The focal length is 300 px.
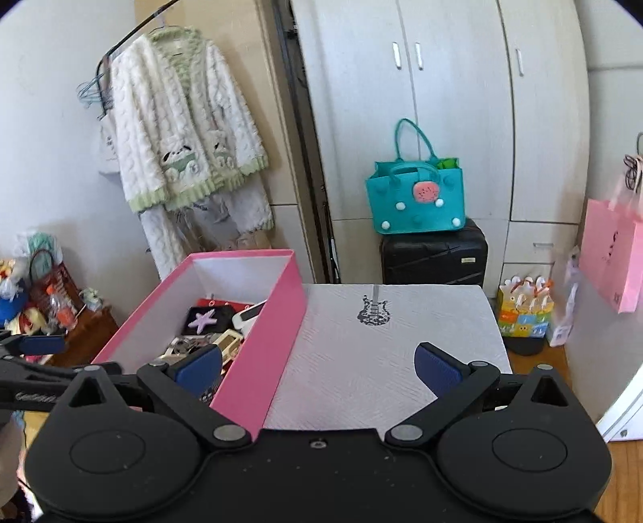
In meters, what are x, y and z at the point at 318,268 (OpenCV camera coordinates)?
(0.006, -0.049, 1.507)

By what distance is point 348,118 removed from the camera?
0.92 meters

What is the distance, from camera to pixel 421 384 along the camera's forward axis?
337mm

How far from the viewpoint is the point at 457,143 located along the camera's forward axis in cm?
86.0

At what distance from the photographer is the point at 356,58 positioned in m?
0.78

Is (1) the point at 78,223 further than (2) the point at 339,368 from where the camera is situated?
Yes

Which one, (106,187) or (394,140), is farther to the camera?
(106,187)

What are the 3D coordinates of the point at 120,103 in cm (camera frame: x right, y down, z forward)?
(-58.9, -52.3, 64.1)

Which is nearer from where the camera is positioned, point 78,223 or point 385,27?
point 385,27

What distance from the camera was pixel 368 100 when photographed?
0.86 metres

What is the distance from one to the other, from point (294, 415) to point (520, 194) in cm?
105.4

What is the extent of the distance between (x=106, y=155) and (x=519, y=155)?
1.70 meters

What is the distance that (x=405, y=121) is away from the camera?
85.8cm

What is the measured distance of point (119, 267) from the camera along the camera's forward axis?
1278 millimetres

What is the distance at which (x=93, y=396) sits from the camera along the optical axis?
66 mm

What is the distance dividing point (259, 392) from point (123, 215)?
1382 millimetres

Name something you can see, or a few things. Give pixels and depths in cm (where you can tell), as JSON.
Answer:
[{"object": "pink paper bag", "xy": [611, 258]}, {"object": "black hard suitcase", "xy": [434, 254], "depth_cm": 87.3}]

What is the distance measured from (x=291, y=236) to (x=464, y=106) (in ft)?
3.07
